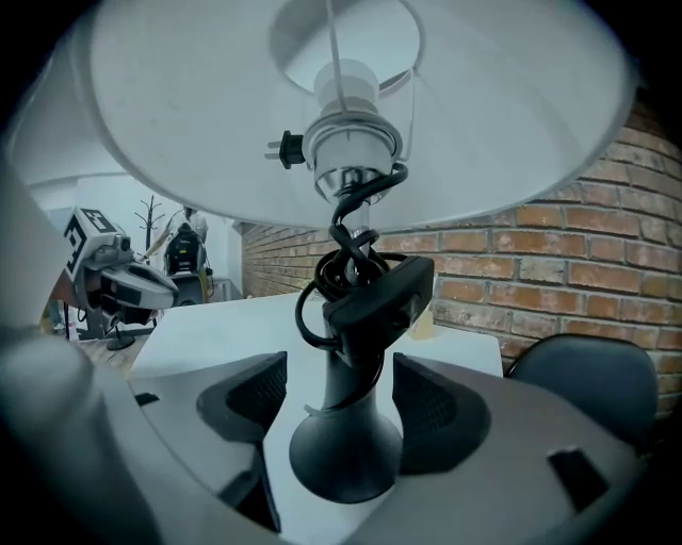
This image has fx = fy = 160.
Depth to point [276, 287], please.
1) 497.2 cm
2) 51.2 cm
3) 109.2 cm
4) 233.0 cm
3
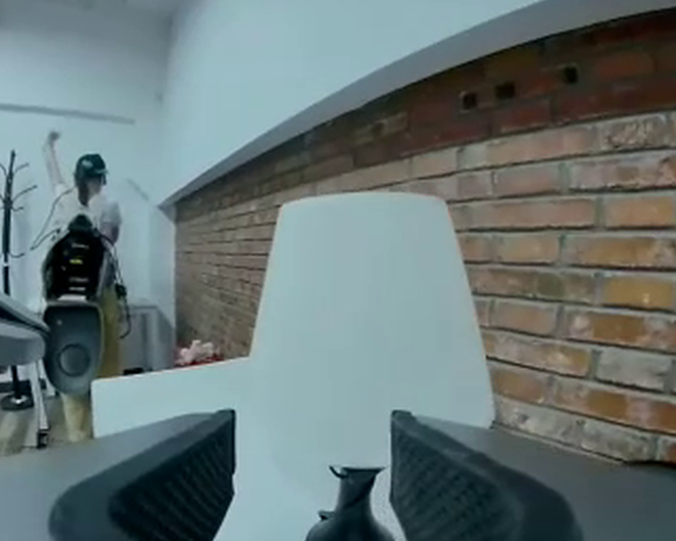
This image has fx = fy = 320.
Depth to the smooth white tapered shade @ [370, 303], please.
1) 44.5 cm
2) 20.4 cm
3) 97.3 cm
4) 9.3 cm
2
